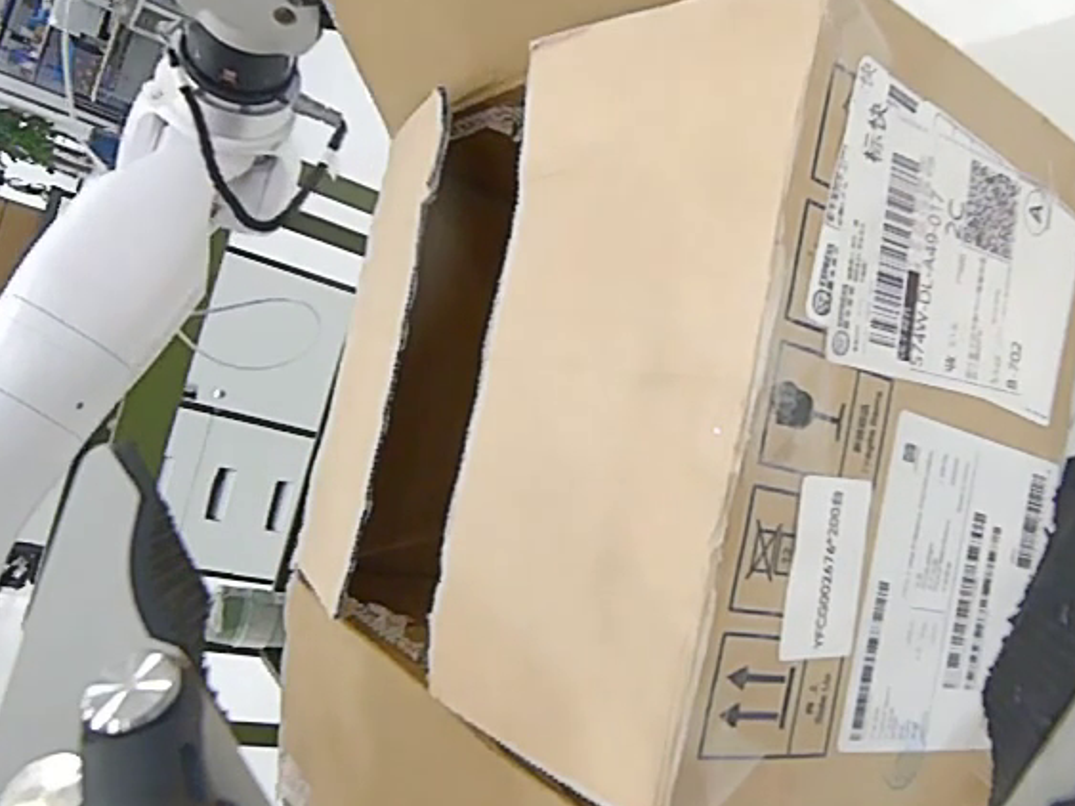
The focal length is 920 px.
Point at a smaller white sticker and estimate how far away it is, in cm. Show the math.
Location: (827, 560)
Endpoints: (816, 657), (836, 479)
Apparent size = sqrt((836 - 816)^2 + (657 - 479)^2) = 179 px
True size ≈ 4.9 cm
Distance from the camera = focal length * true size / apparent size = 920 * 4.9 / 179 = 25.2 cm
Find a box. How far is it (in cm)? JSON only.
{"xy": [692, 455], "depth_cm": 23.7}
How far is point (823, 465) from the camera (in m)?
0.243
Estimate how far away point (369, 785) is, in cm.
35.4
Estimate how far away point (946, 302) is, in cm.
26.8
